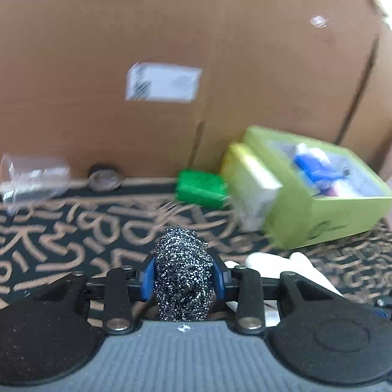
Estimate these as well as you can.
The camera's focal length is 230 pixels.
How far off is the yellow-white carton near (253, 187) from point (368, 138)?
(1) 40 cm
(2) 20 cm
(1) 40 cm
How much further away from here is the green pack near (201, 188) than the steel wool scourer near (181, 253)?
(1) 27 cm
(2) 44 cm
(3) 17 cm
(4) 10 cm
(3) 17 cm
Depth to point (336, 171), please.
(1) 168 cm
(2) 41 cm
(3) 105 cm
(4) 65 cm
(2) 41 cm
